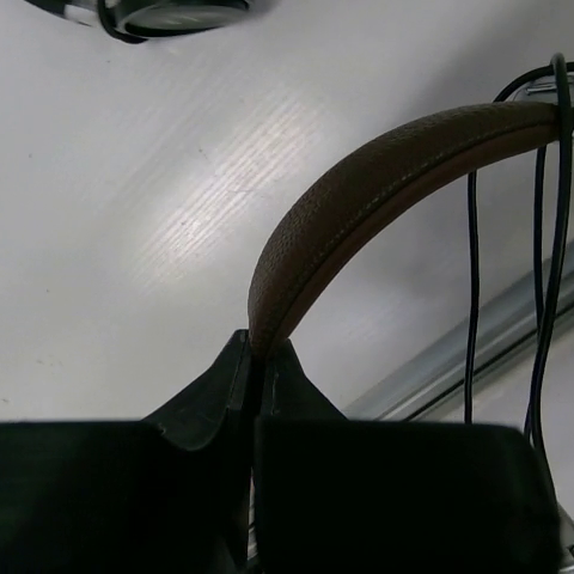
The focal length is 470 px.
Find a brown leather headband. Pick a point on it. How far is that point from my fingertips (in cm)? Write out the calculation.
Where the fingertips would meet: pixel (263, 344), depth ≈ 14.9 cm
Brown leather headband: pixel (414, 160), depth ≈ 10.7 cm
Ahead = object depth - fingertip depth = 10.7 - 14.9 = -4.2 cm
Right of the fingertips ≈ 3.6 cm
Down from the fingertips ≈ -4.7 cm
Total distance = sqrt(ahead^2 + right^2 + down^2) = sqrt((-4.2)^2 + 3.6^2 + (-4.7)^2) = 7.3 cm
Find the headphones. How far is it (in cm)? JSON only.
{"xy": [132, 20], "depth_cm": 21.8}
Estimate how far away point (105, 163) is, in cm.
28.6
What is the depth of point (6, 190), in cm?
30.0
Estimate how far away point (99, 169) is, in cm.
28.8
